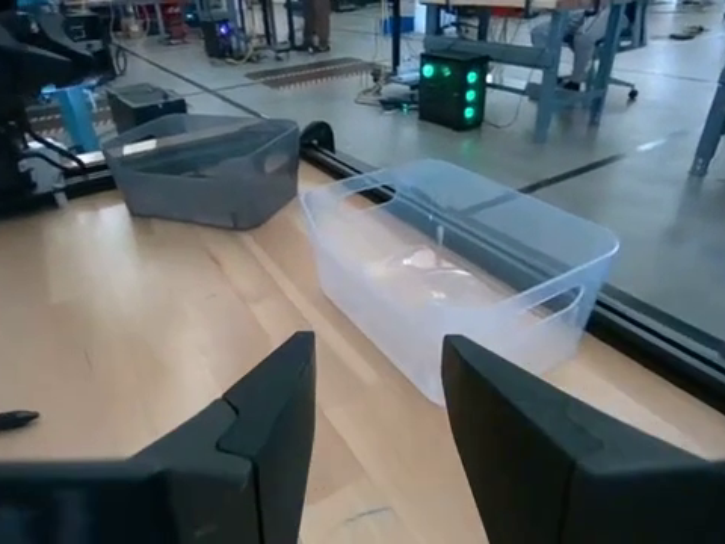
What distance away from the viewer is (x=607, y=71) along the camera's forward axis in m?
3.327

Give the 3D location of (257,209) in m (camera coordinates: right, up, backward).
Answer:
(-0.108, 0.065, -0.499)

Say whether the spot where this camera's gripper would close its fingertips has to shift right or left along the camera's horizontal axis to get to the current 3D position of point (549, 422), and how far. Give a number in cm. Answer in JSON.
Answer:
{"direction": "right", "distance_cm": 2.0}

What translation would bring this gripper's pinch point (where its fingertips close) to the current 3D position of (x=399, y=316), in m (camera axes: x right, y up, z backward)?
(0.017, -0.010, -0.196)

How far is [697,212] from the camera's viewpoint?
90.28 inches

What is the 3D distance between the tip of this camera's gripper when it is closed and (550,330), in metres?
0.217

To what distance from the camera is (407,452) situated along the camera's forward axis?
276mm

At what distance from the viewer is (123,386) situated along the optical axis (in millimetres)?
323

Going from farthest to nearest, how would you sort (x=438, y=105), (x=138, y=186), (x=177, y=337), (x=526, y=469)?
1. (x=438, y=105)
2. (x=138, y=186)
3. (x=177, y=337)
4. (x=526, y=469)

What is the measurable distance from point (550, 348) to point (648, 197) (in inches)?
99.47

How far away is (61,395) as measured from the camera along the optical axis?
0.317 meters

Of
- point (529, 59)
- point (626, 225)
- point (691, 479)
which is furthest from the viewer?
point (529, 59)

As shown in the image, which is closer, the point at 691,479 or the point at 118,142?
the point at 691,479

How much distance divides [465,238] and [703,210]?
2401 mm

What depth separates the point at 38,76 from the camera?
40.3 cm

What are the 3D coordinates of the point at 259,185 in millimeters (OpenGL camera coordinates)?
(-105, 88, -488)

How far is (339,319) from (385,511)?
15.9 cm

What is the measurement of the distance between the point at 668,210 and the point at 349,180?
239.8 cm

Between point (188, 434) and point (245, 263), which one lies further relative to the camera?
point (245, 263)

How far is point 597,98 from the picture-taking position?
3.441 metres

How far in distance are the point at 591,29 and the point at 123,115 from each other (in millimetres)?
2876

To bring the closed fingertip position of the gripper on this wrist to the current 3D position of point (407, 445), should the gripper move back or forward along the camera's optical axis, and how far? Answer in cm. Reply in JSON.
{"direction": "forward", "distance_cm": 17.0}

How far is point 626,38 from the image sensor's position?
367.5 cm

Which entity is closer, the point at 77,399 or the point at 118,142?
the point at 77,399

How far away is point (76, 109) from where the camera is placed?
1.601 m

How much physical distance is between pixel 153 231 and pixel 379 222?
0.249 m

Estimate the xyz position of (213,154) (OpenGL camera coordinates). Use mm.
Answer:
(-201, 158, -650)
